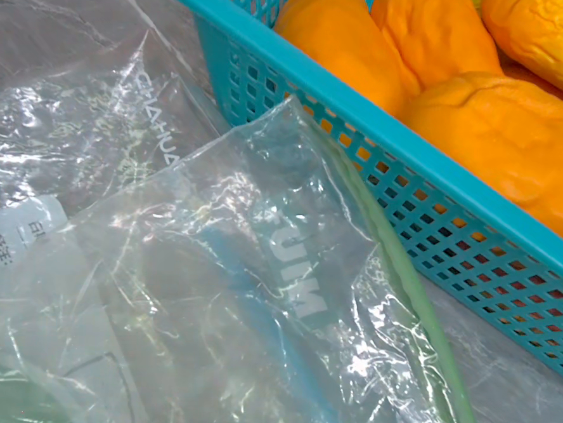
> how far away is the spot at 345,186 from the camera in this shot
roughly 19.0 cm
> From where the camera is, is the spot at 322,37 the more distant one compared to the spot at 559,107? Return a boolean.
true
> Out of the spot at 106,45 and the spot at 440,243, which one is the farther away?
the spot at 106,45
